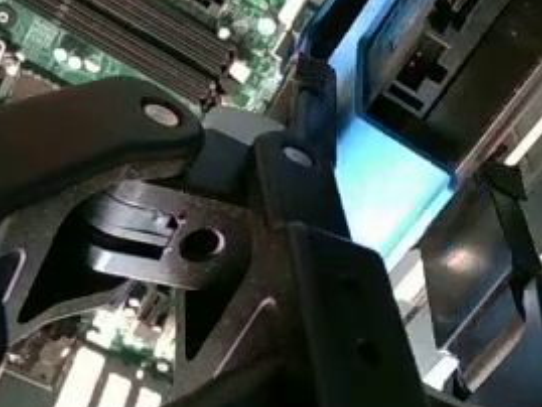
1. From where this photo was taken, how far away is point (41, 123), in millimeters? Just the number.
96
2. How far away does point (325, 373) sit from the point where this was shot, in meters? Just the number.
0.08
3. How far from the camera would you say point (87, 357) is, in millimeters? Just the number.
496
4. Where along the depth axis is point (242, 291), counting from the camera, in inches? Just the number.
4
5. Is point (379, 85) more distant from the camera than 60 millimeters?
yes
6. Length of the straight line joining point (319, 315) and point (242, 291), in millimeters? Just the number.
21
